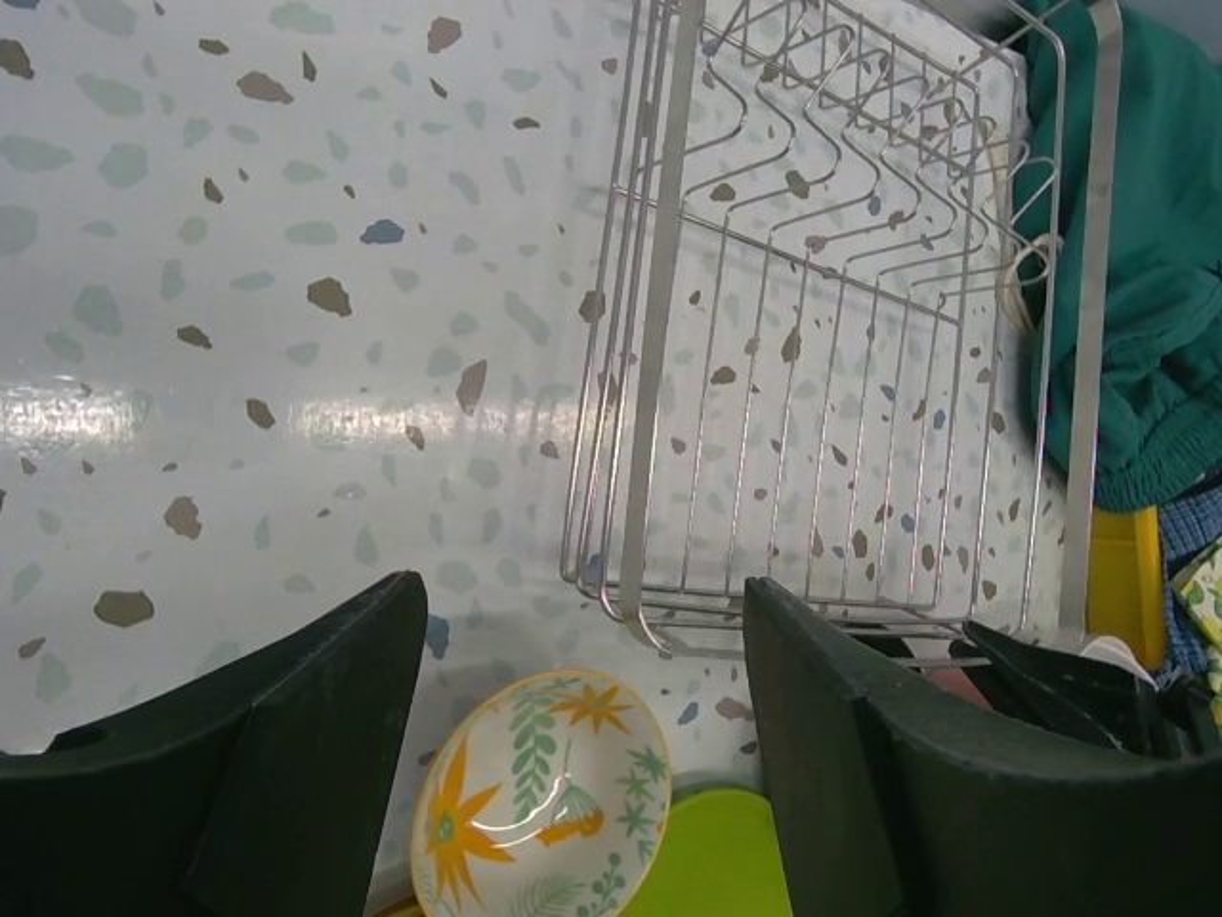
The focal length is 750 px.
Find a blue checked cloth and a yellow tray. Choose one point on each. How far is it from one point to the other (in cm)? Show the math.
Blue checked cloth: pixel (1190, 520), depth: about 57.6 cm
Yellow tray: pixel (1127, 549), depth: about 58.8 cm
Gap in the image plane: about 4.7 cm
Depth gap = 58.8 - 57.6 = 1.2 cm
Total distance = sqrt(gap in the image plane^2 + depth gap^2) = sqrt(4.7^2 + 1.2^2) = 4.9 cm
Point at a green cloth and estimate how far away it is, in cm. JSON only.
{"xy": [1159, 411], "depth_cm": 57.7}
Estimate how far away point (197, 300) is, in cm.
29.6
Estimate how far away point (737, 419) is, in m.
0.439
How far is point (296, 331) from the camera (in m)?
0.316
